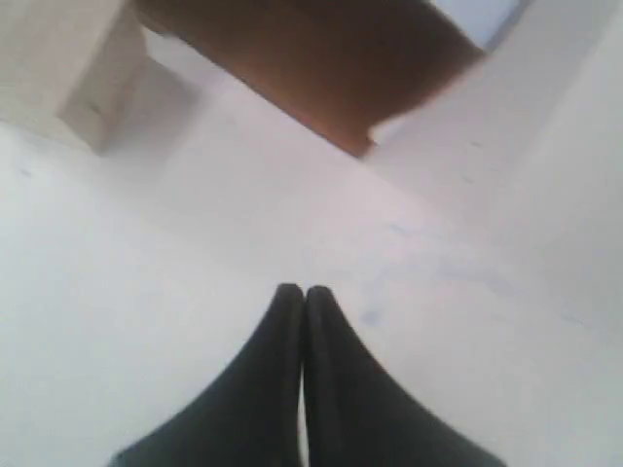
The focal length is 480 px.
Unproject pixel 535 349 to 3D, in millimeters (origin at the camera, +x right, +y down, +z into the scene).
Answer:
(123, 74, 265)

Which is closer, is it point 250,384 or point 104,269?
point 250,384

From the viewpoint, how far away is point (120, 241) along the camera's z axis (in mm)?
243

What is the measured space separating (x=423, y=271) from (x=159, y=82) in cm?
17.5

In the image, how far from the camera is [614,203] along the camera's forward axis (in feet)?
0.916

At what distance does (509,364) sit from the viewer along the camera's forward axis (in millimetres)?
262

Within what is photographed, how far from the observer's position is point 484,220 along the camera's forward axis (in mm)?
268

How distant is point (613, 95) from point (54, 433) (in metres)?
0.348

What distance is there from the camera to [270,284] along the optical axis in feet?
0.817

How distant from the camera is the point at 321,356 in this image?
0.300ft

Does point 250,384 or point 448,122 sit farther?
point 448,122

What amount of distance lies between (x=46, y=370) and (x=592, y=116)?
32.2cm

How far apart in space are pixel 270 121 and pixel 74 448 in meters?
0.186

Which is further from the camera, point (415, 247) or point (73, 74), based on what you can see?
point (415, 247)

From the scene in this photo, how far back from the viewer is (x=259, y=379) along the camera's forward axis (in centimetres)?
8.5

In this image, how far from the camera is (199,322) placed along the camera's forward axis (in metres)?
0.241

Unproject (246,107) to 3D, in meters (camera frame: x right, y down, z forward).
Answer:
(-0.034, -0.058, 0.259)

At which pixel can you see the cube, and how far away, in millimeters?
(68, 58), 194 millimeters
